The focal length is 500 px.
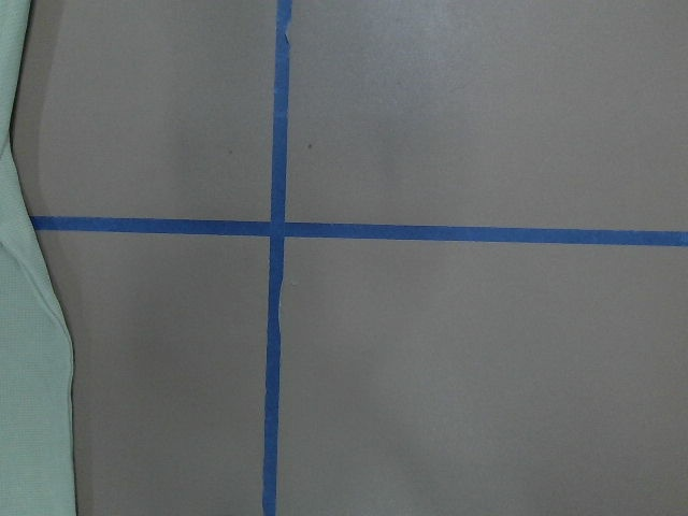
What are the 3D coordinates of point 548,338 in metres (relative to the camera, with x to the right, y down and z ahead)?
(0.140, 0.056, 0.342)

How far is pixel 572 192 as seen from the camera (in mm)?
339

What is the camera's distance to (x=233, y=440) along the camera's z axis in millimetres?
348

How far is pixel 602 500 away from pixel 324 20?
383 mm

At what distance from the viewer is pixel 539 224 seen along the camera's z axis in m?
0.34

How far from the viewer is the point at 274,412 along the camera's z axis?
0.35 m

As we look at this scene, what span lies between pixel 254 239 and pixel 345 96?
0.381ft

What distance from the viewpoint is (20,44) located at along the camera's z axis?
1.114 ft

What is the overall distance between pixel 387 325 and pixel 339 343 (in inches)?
1.41

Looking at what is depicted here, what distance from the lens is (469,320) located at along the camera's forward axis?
0.34 metres

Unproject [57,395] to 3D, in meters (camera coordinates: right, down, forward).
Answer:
(-0.201, 0.097, 0.347)

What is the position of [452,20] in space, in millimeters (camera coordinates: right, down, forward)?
(72, -160, 337)

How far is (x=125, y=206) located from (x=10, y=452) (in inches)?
7.55

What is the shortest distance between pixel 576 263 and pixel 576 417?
106 millimetres

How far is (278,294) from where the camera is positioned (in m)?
0.34

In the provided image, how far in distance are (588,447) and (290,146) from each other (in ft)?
0.96

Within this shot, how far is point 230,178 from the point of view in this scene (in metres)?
0.34

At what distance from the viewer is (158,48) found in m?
0.34
